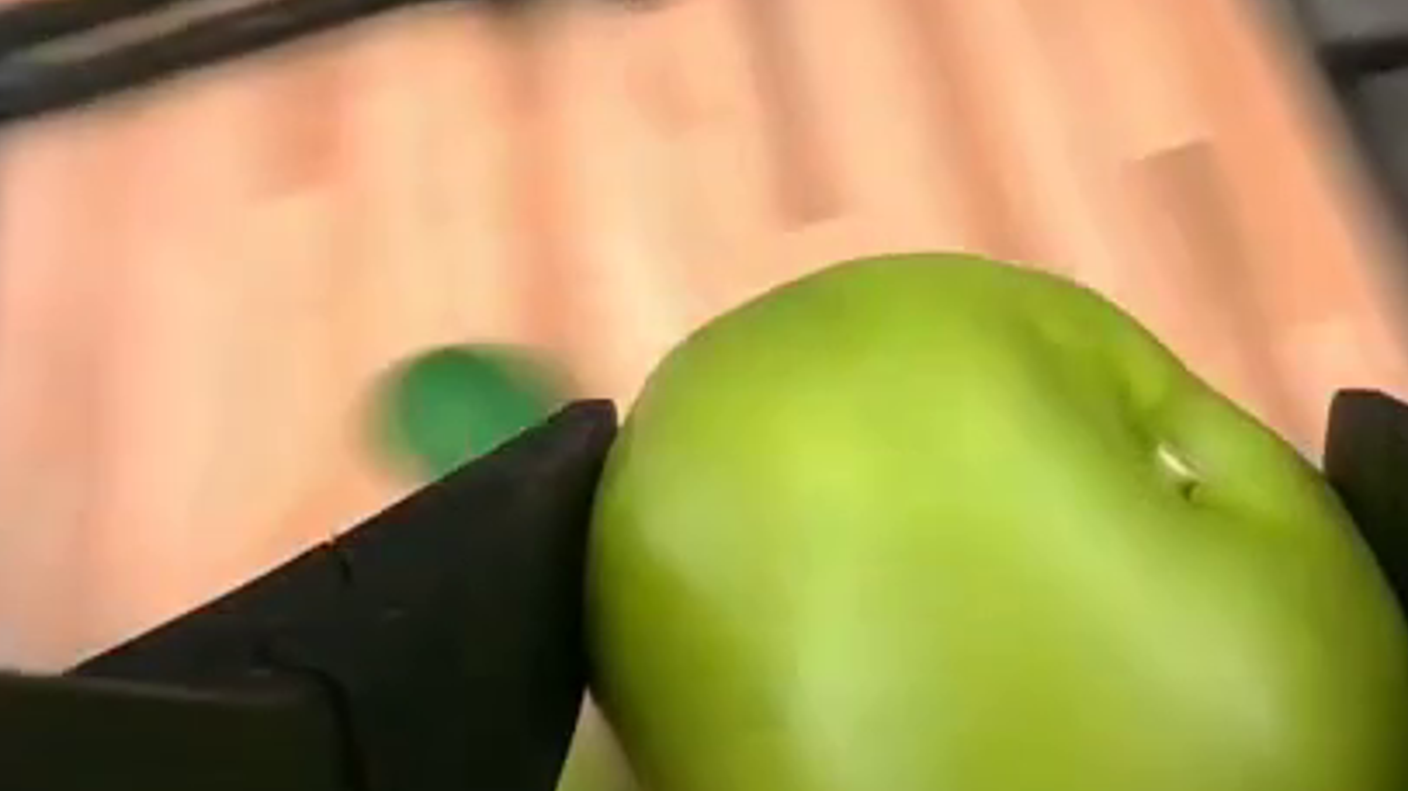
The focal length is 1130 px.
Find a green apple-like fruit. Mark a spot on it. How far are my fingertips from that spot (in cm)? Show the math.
Where the fingertips would meet: at (967, 453), depth ≈ 11.0 cm
Green apple-like fruit: at (1003, 633), depth ≈ 7.6 cm
Ahead = object depth - fingertip depth = 7.6 - 11.0 = -3.4 cm
Right of the fingertips ≈ -0.1 cm
Down from the fingertips ≈ 0.6 cm
Total distance = √(ahead² + right² + down²) = √((-3.4)² + (-0.1)² + 0.6²) = 3.5 cm
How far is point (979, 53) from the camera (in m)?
0.58
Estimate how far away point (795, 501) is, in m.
0.08
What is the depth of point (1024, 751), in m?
0.07
